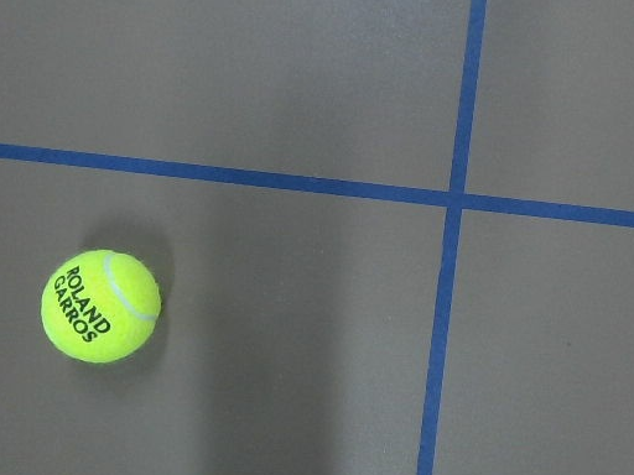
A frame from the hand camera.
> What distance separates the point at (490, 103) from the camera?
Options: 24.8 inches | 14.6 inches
14.6 inches
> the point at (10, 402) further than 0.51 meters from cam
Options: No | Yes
No
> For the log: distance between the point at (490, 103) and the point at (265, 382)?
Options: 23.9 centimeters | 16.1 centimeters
23.9 centimeters
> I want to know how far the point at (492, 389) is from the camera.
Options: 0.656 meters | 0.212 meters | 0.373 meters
0.373 meters
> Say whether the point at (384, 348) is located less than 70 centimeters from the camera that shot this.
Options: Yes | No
Yes
